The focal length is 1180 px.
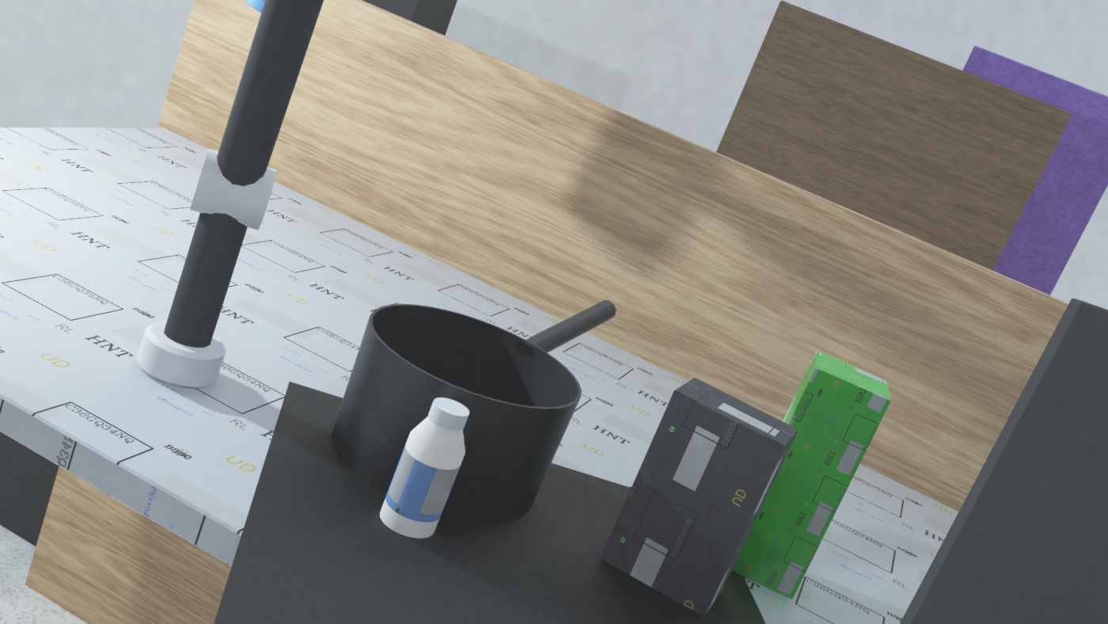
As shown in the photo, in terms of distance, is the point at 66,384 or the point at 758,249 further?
the point at 758,249

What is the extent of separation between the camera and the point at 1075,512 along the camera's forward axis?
735 mm

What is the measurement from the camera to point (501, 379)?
1148 millimetres

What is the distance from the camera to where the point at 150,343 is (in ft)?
3.359

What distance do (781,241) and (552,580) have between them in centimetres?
74.8

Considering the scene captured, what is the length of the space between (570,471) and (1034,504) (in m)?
0.539

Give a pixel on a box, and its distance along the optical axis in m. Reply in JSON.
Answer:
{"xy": [813, 470], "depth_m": 1.068}

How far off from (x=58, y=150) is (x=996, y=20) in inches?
140.85

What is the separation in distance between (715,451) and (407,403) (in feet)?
0.843

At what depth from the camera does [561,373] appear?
1105 mm

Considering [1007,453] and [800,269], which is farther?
[800,269]

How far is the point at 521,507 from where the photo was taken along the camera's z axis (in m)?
1.034

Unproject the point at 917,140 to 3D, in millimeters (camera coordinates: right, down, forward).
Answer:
(924, -436, 2996)

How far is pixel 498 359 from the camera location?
1.147m

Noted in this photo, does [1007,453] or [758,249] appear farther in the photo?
[758,249]

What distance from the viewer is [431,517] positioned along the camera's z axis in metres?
0.939

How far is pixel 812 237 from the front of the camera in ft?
5.095

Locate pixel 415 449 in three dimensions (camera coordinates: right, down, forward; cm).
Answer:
(-10.8, 10.7, 92.2)
